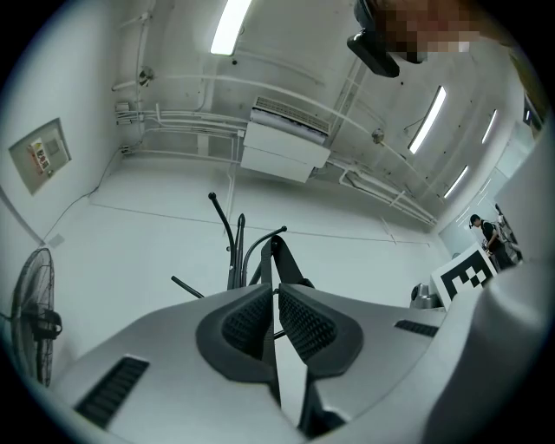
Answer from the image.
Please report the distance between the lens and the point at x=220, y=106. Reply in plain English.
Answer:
Its depth is about 1.40m.
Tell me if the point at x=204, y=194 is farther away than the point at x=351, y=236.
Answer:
nope
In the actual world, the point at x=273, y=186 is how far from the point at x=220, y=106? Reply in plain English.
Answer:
Looks like 1.39m.
